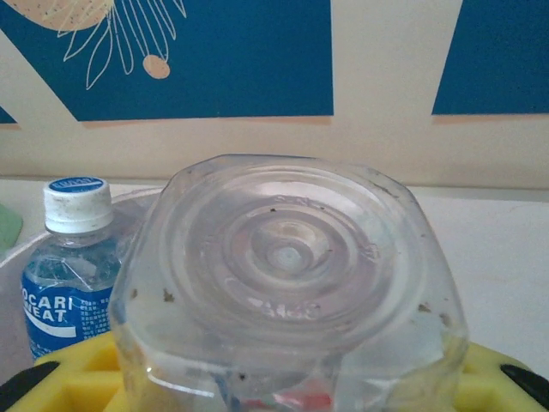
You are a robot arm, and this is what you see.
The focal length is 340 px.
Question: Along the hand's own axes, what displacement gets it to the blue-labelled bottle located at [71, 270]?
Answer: 4.1in left, 1.3in down and 2.6in forward

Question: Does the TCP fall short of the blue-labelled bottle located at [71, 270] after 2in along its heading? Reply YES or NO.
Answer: YES

